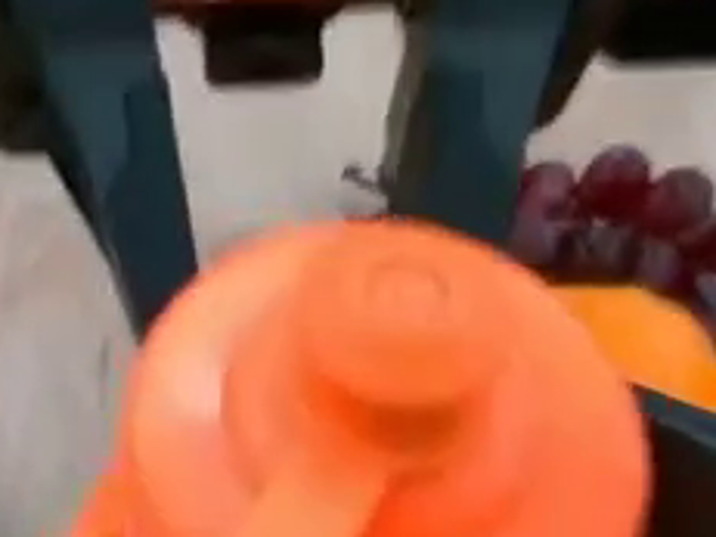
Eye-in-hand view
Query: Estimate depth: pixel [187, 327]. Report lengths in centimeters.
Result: Its depth is about 8.8 cm.
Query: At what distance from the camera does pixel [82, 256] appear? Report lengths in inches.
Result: It's 12.4 in away.
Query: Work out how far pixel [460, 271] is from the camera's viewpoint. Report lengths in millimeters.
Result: Pixel [460, 271] sits about 85 mm away.
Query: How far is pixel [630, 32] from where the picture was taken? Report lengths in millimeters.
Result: Somewhere near 188 mm.
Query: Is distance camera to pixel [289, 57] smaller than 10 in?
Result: yes
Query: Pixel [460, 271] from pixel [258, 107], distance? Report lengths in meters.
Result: Looks like 0.293 m.
